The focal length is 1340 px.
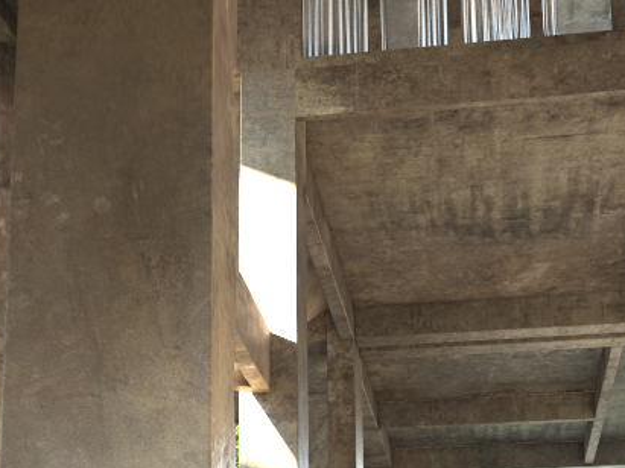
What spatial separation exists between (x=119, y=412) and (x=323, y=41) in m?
9.59

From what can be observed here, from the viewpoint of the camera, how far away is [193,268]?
691 centimetres

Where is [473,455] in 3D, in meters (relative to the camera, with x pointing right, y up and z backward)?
(3.65, -4.93, -29.88)

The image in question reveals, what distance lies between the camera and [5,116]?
8758 mm

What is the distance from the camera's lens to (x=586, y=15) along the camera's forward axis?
73.1 ft

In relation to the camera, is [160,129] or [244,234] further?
[244,234]

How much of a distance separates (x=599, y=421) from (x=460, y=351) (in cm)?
540

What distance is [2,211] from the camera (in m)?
8.49

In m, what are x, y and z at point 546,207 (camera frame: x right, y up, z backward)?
(3.16, 0.33, -18.54)

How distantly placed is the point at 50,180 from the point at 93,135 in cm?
32

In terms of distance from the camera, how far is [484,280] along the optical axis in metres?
20.9

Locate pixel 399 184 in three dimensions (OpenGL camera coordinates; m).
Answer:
(1.12, 0.61, -17.86)

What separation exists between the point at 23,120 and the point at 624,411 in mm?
22084

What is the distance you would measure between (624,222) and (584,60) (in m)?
4.77

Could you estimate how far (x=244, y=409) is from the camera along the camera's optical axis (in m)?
13.8

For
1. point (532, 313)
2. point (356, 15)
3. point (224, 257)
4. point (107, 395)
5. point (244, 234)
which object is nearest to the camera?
point (107, 395)

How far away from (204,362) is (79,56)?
1.89 m

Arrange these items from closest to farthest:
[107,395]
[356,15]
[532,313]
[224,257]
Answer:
[107,395]
[224,257]
[356,15]
[532,313]

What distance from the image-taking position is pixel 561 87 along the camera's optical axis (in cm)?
1472

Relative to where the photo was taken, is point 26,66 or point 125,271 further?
point 26,66

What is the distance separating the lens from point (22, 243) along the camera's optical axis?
23.3 ft

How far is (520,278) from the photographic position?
20869 millimetres
